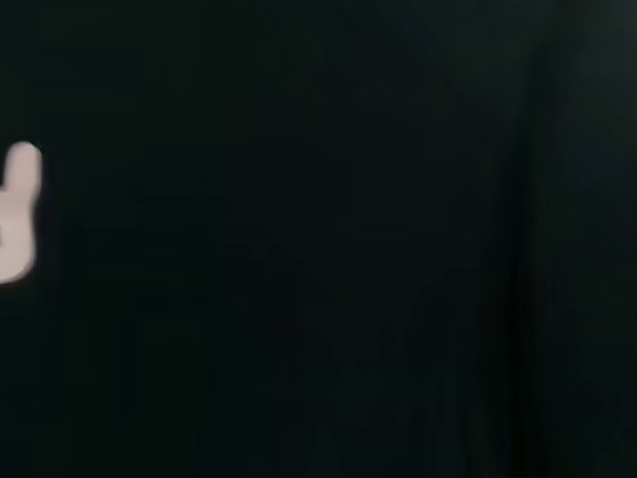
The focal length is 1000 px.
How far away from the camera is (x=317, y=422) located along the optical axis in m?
0.272

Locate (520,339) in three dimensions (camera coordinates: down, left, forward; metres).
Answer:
(0.025, -0.051, 0.254)

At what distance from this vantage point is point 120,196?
0.321 m

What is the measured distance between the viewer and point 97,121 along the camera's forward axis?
33.4 cm

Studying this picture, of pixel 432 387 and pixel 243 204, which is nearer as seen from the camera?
pixel 432 387

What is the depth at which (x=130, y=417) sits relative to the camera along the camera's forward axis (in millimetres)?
298

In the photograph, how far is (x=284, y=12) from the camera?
1.027ft

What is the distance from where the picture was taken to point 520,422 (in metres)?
0.250

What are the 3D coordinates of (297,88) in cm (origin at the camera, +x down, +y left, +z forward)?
(-4.6, 0.6, 30.3)

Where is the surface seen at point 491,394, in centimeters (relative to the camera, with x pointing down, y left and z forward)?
(3.9, -4.4, 25.4)

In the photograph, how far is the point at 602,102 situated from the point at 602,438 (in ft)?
0.282

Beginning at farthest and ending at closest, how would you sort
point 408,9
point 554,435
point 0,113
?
point 0,113 → point 408,9 → point 554,435

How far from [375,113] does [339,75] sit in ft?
0.061

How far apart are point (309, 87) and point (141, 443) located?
0.115 metres

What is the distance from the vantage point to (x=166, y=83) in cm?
32.6

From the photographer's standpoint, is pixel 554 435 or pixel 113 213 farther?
pixel 113 213

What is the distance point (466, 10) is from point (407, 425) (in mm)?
118

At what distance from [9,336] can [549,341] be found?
17.2 centimetres

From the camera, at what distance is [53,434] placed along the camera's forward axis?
0.308 metres

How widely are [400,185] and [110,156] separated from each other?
0.103 meters

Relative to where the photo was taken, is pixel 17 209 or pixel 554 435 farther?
pixel 17 209

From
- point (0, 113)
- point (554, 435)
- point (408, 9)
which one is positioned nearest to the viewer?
point (554, 435)

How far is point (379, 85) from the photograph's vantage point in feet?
0.954
